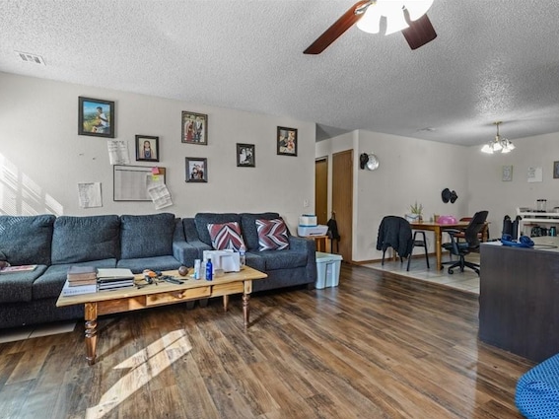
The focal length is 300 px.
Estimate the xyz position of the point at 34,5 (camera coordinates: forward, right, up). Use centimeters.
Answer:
(188, -160, 134)

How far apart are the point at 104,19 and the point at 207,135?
194 cm

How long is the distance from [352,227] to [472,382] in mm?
3639

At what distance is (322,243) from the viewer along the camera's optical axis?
437 centimetres

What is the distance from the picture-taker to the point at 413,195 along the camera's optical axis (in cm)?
601

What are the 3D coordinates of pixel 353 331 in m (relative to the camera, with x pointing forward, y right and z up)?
(2.48, 0.60, -1.00)

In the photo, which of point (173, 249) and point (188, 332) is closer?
point (188, 332)

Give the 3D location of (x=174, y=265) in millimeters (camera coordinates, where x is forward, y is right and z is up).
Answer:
(2885, -1040, -552)

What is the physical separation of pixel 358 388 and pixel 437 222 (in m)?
4.51

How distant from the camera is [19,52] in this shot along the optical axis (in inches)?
97.3

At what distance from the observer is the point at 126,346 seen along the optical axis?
84.1 inches

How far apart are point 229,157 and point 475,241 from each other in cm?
392

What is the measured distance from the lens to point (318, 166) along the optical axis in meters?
6.45

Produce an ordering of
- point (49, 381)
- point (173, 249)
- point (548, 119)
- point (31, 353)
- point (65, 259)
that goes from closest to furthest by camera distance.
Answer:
1. point (49, 381)
2. point (31, 353)
3. point (65, 259)
4. point (173, 249)
5. point (548, 119)

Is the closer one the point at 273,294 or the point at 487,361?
the point at 487,361

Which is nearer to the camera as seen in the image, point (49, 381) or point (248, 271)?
point (49, 381)

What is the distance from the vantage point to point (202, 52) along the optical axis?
2.54 metres

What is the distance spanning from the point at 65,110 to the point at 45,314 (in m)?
2.15

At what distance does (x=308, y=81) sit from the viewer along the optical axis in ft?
10.4

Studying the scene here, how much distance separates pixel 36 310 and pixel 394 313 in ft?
10.1

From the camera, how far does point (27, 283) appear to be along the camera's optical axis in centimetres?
215

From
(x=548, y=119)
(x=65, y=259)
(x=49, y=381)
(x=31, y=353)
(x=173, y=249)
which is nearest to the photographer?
(x=49, y=381)

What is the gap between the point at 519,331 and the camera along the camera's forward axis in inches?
84.0
